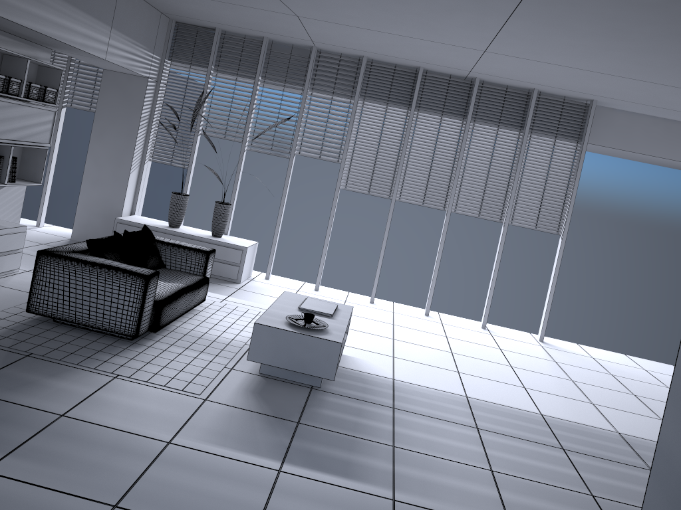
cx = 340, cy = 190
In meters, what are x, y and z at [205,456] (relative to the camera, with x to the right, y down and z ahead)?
(-0.70, 1.38, 3.03)

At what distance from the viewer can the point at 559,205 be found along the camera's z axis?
24.1 feet

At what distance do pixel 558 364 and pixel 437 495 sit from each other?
146 inches

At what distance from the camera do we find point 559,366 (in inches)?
248

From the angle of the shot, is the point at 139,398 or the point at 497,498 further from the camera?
the point at 139,398

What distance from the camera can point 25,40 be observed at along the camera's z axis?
19.2 ft

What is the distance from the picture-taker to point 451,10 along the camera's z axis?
15.7 feet

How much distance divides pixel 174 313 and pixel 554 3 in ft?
12.3

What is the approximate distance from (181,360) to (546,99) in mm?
5402

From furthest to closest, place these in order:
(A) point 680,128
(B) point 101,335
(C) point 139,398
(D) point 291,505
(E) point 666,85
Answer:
(A) point 680,128 → (E) point 666,85 → (B) point 101,335 → (C) point 139,398 → (D) point 291,505

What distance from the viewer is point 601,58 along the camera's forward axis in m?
5.28

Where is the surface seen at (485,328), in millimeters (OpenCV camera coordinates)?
(1810, 1735, 7333)

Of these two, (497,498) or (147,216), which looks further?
(147,216)

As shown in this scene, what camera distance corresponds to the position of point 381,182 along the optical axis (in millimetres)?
7551

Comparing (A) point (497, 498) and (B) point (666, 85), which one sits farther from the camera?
(B) point (666, 85)

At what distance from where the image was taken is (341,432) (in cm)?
363

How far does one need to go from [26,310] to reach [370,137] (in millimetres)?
4458

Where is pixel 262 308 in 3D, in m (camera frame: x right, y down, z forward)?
(-0.82, 1.24, 6.12)

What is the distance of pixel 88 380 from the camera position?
11.9 feet

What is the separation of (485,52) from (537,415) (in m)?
3.45

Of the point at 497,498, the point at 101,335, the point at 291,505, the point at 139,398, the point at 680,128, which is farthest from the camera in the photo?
the point at 680,128

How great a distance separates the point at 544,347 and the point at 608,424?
2.21m

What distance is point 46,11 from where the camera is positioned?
5.14 meters
